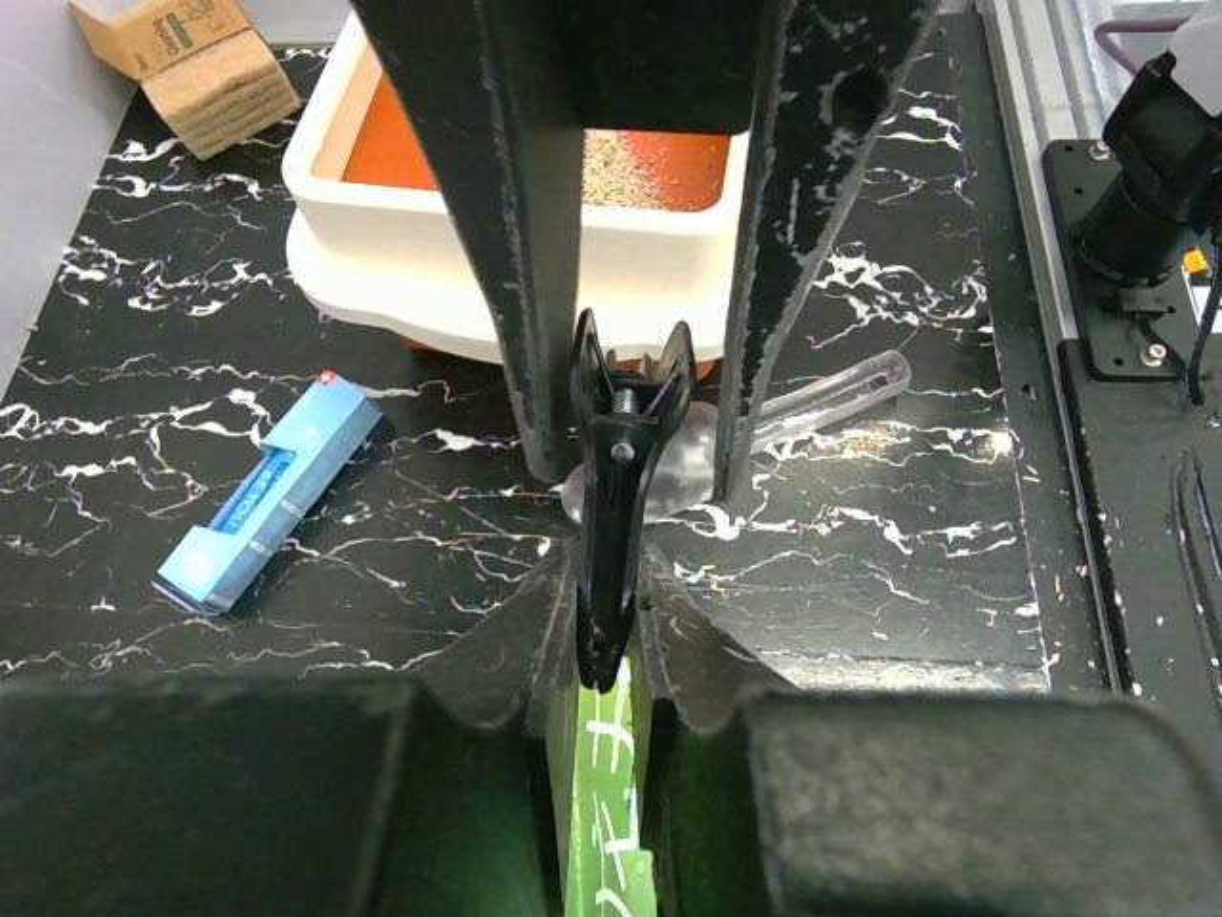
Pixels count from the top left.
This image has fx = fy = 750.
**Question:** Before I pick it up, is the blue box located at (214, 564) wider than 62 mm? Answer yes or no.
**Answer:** No.

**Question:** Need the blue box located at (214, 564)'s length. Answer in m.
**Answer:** Around 0.17 m.

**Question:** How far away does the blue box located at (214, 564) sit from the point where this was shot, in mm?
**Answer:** Around 440 mm.

